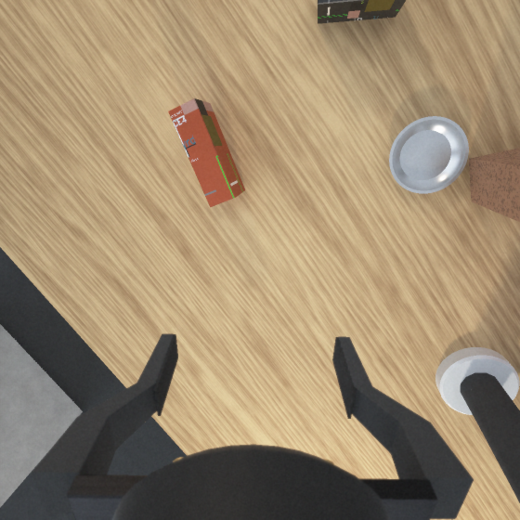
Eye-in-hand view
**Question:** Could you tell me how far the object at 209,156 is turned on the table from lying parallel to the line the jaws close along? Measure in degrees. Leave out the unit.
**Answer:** 67

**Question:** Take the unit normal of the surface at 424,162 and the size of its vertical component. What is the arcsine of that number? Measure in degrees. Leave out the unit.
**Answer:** 90

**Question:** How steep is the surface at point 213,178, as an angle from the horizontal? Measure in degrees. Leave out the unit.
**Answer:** 0

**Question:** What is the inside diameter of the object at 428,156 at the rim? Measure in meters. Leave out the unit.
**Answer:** 0.071

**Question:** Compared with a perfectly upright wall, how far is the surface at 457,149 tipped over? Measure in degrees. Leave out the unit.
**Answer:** 49

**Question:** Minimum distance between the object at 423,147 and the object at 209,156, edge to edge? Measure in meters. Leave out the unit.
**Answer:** 0.161

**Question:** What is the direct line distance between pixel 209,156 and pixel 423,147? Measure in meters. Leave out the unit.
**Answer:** 0.225

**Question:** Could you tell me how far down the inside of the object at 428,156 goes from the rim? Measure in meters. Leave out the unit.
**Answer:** 0.011

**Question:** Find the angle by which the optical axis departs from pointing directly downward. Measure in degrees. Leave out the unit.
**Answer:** 21

